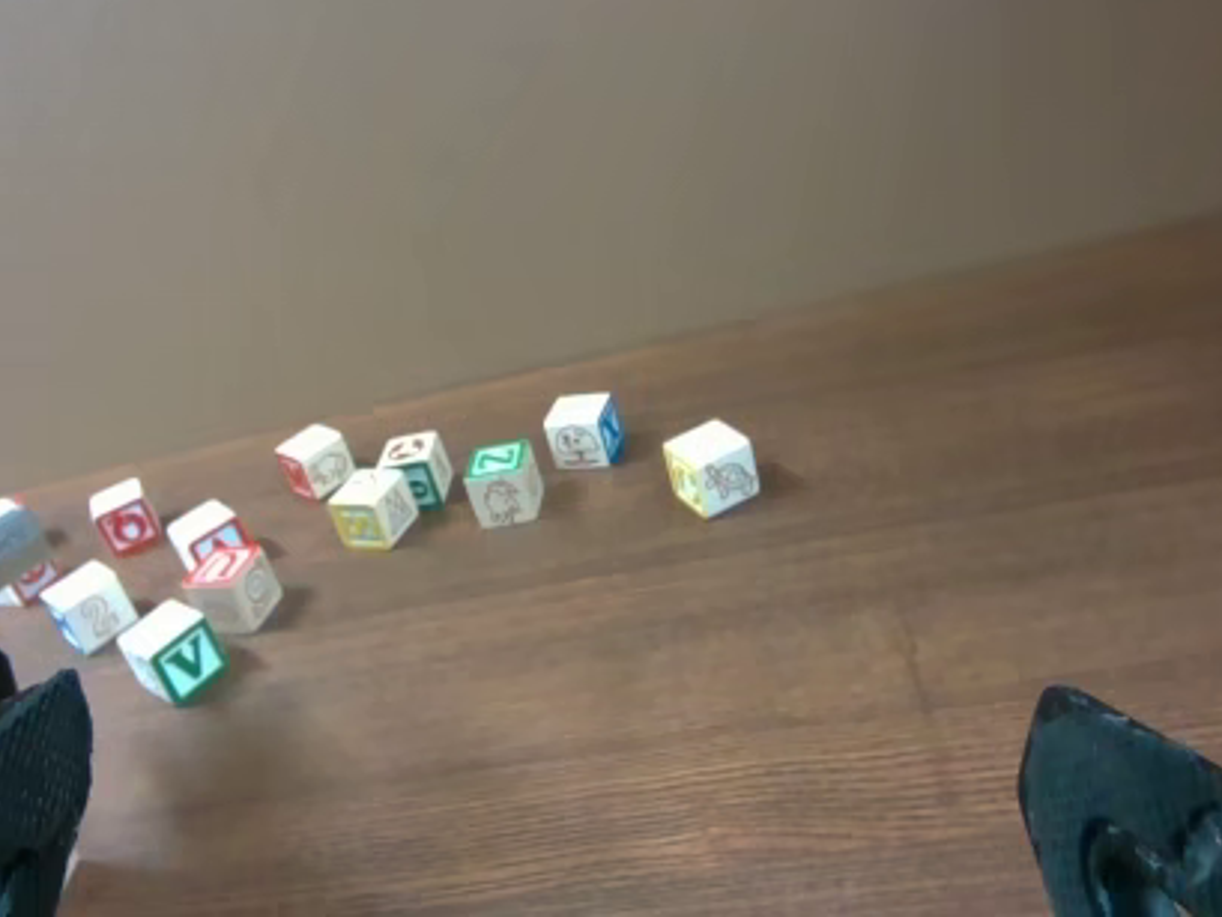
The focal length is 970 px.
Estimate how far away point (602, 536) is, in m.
0.45
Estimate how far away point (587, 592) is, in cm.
41.7
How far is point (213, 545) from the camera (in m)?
0.50
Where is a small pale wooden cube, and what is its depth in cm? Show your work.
Position in the image: (91, 604)
Opposite edges: (71, 575), (110, 639)
Span in pixels = √((110 − 71)² + (639 − 575)²) = 75 px
True span ≈ 3.7 cm
Depth = focal length × true span / span in pixels = 970 × 3.7 / 75 = 47.9 cm
